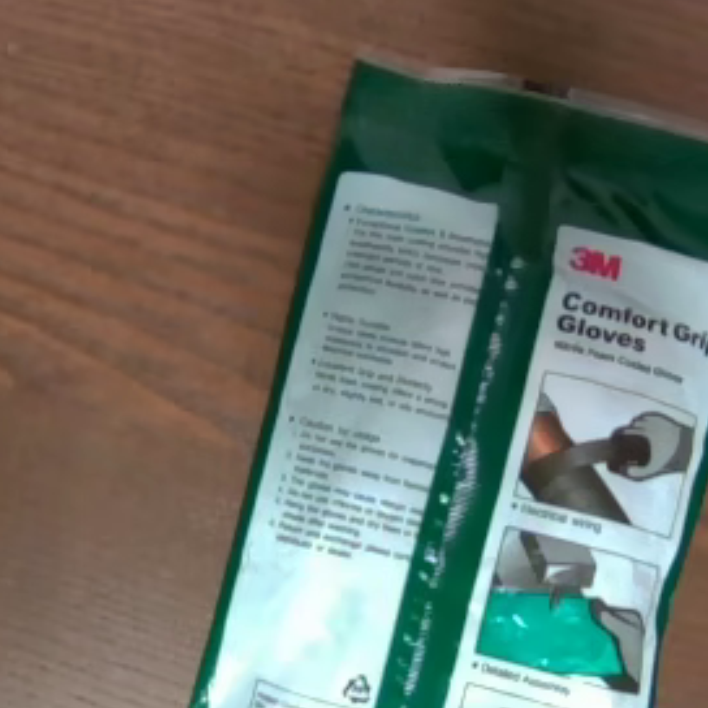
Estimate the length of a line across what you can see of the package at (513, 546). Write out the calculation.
Physical span ≈ 12.8 cm
Edge pixels: (251, 485), (671, 584)
Apparent span = √((671 − 251)² + (584 − 485)²) = 432 px
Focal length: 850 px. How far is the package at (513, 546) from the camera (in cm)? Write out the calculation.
Distance from the camera = focal length × physical span ÷ apparent span = 850 × 12.8 ÷ 432 = 25.2 cm
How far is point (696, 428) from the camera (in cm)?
25.2
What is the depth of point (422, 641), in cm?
24.7
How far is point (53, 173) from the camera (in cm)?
27.8
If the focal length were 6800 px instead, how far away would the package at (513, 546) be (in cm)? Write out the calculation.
Distance from the camera = focal length × physical span ÷ apparent span = 6800 × 12.8 ÷ 432 = 201.5 cm
